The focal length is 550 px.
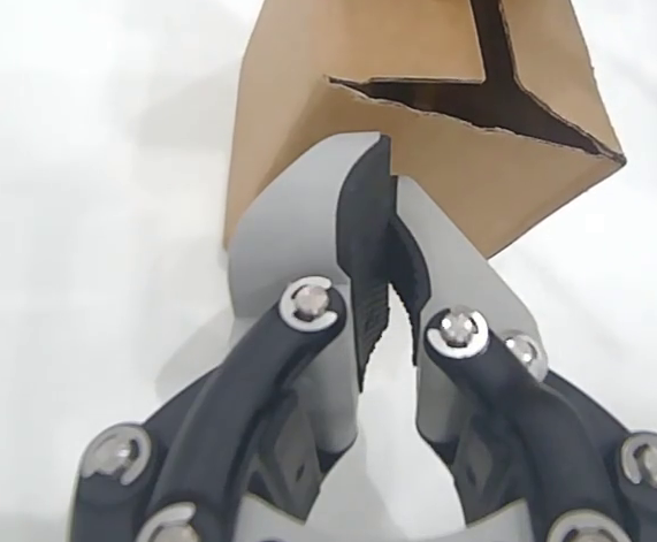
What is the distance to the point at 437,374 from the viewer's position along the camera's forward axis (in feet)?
0.28

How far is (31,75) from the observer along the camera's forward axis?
0.547ft

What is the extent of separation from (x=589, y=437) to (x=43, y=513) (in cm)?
11.6

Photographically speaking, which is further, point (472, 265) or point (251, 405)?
point (472, 265)

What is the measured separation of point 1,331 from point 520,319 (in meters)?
0.12

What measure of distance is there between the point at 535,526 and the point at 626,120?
0.923 ft

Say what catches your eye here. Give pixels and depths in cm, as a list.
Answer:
- carton [425,32]: 11.3 cm

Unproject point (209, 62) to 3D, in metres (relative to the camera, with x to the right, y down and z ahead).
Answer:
(-0.043, -0.074, 0.193)

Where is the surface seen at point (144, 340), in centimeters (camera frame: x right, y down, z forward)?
(-4.8, 1.8, 15.2)

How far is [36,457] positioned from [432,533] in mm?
102

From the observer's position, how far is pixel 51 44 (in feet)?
0.57

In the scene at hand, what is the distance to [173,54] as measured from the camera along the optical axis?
0.619 feet

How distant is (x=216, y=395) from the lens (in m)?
0.08

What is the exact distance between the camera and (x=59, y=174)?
0.522 ft

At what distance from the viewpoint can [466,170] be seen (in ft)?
0.43

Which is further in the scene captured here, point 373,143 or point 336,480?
point 336,480

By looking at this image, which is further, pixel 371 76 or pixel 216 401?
pixel 371 76

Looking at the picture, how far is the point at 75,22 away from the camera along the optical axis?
179 mm
